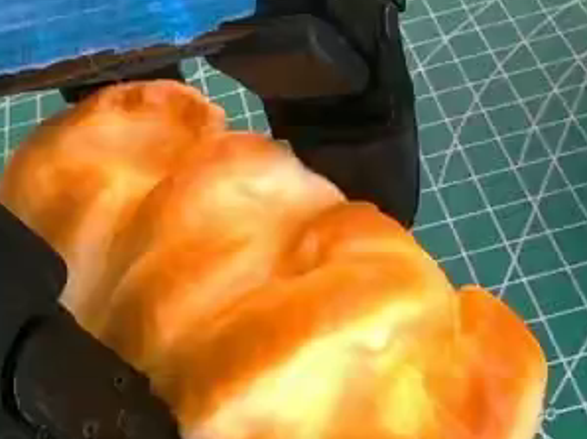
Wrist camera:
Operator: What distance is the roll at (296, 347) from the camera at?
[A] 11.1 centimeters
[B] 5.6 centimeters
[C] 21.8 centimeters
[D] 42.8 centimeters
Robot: A
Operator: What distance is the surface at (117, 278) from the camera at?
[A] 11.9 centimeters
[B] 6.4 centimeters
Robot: A
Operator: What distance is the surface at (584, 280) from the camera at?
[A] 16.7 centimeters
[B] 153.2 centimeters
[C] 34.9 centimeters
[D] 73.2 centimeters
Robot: A
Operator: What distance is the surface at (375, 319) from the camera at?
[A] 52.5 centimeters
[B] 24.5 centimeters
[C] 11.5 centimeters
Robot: C
